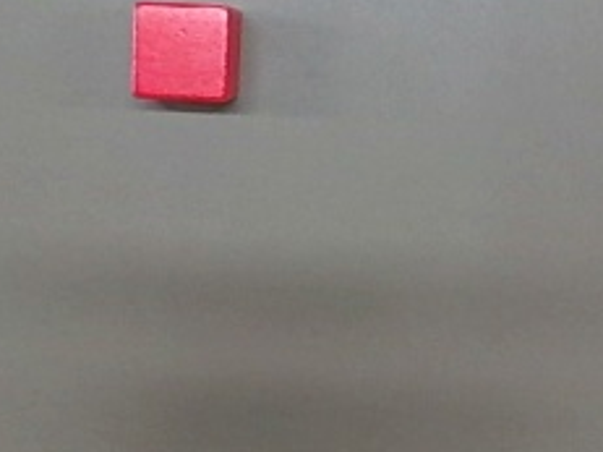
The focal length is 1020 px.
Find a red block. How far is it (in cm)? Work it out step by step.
Pixel: (186, 43)
Edges: (134, 53), (238, 53)
Apparent size = 238 − 134 = 104 px
Real size ≈ 5.3 cm
Distance = focal length × real size / apparent size = 1020 × 5.3 / 104 = 52.0 cm
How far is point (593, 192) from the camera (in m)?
0.568
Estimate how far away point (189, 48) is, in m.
0.510
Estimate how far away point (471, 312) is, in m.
0.578
